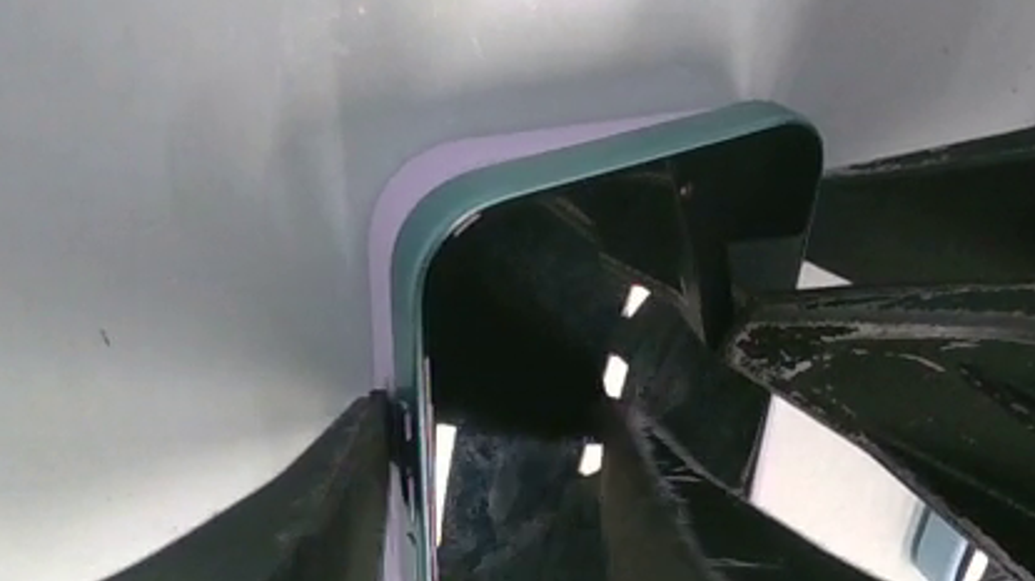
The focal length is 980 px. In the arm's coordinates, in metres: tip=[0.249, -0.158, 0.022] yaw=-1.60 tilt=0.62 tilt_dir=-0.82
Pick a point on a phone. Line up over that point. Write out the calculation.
Phone: pixel (554, 270)
Where the gripper would land: (492, 420)
Offset right in the image ≈ 0.007 m
Offset up in the image ≈ 0.026 m
Image right, in the arm's axes = (cos(yaw), sin(yaw)) = (cos(-1.60), sin(-1.60)) = (-0.029, -1.000)
Image up, in the arm's axes = (-sin(yaw), cos(yaw)) = (1.000, -0.029)
Move = offset right × image right + offset up × image up = 0.007 × (-0.029, -1.000) + 0.026 × (1.000, -0.029) = (0.026, -0.008) m
Target = tip + move = (0.249, -0.158) + (0.026, -0.008) = (0.275, -0.166) m
Length of the move = √(0.026² + (-0.008)²) = 0.027 m
Lined up to begin with (within 0.02 m)? 0.027 ≥ 0.02, so no
